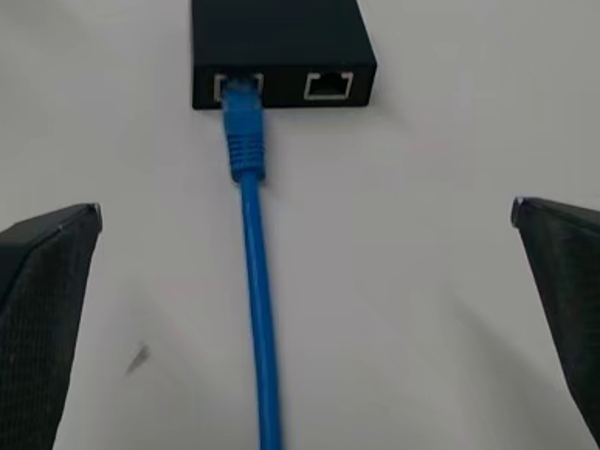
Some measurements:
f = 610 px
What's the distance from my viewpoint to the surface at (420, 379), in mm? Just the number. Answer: 138
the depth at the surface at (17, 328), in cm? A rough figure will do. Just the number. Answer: 7
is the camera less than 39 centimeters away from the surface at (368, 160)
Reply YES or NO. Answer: YES
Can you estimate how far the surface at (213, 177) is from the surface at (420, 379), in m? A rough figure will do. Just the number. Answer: 0.07
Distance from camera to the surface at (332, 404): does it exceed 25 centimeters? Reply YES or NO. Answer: NO
